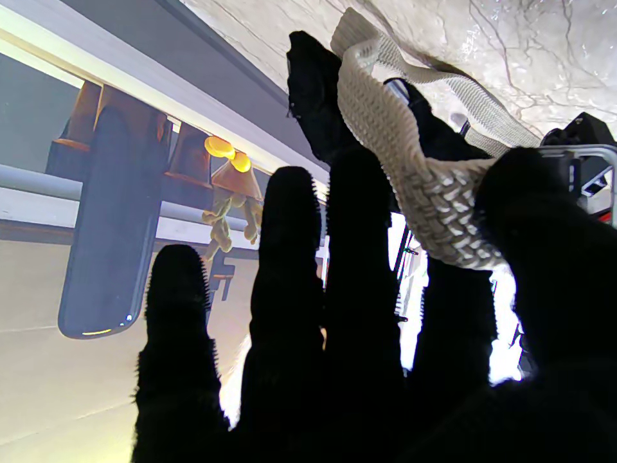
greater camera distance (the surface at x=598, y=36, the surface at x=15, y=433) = surface at x=15, y=433
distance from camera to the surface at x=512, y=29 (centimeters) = 29.2
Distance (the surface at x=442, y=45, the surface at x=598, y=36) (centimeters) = 13.5
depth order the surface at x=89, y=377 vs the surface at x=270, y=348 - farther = surface at x=89, y=377
